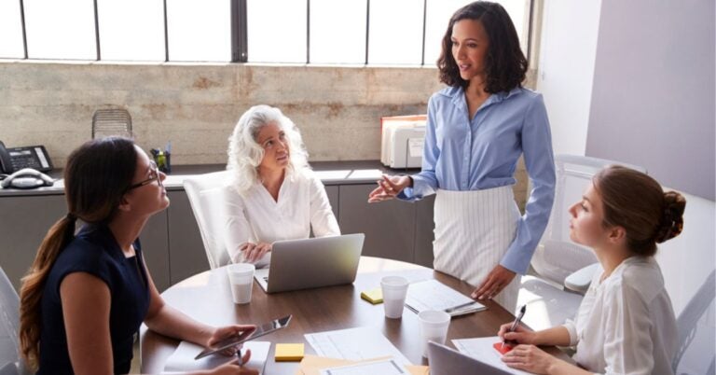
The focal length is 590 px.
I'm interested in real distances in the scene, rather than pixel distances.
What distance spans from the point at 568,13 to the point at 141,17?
106 inches

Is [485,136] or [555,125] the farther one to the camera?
[555,125]

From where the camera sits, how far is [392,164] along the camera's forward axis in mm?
3672

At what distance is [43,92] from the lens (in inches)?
133

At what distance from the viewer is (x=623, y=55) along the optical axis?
3186 millimetres

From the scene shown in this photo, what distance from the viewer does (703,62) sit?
2625mm

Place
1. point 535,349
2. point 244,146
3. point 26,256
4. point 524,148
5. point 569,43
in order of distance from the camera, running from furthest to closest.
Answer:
point 569,43 > point 26,256 > point 244,146 > point 524,148 > point 535,349

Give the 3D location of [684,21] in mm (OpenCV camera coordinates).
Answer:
(1507, -763, 2701)

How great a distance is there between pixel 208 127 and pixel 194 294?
197 cm

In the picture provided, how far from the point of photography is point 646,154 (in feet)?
9.78

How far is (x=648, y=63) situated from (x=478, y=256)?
5.26 feet

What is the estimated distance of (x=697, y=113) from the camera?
8.77 feet

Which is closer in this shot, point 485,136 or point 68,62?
point 485,136

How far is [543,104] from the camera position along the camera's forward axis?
1.97m

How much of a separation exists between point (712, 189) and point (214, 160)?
8.99 ft

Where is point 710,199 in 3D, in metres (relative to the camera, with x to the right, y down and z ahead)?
(1.60, 0.05, 2.65)

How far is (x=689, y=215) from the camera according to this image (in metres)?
2.82

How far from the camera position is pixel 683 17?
107 inches

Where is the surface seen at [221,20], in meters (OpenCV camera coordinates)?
(-0.86, -1.05, 3.68)

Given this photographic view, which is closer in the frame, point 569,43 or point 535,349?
point 535,349

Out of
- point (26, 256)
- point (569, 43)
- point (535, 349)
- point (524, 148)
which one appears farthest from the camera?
point (569, 43)

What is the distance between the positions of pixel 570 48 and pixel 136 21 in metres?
2.74

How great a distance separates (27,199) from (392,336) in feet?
7.37
